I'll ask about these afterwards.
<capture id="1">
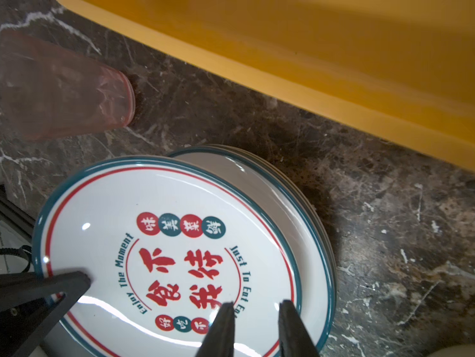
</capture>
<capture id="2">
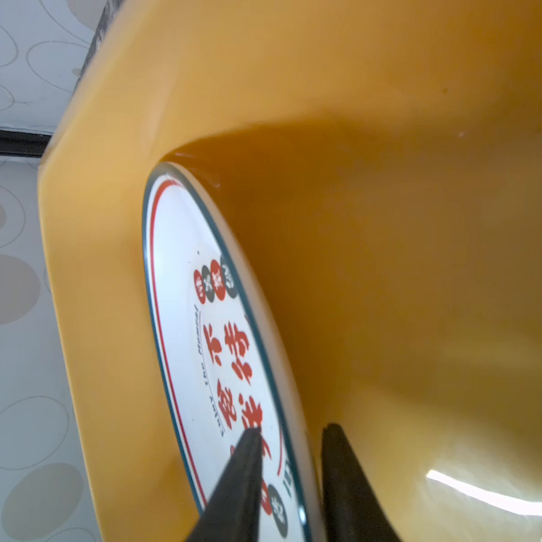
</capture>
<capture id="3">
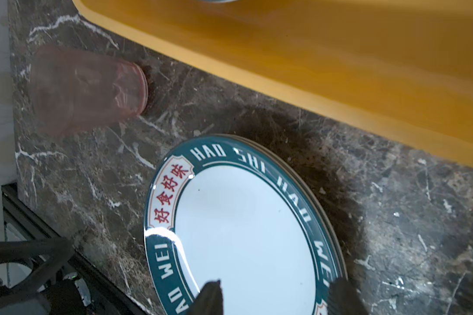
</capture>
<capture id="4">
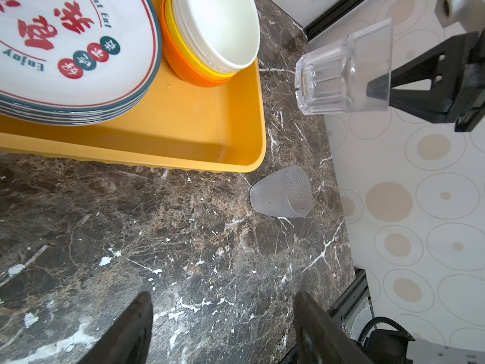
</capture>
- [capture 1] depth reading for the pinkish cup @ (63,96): 0.168 meters
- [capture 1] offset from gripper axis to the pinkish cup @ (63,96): 0.150 meters to the left / 0.073 meters up
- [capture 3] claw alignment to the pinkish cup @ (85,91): 0.161 meters to the left / 0.002 meters up
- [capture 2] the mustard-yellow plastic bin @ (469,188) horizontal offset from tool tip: 0.047 meters to the right
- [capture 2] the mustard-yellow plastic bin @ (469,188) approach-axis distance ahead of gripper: 0.017 meters
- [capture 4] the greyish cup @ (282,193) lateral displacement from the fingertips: 0.087 meters to the right
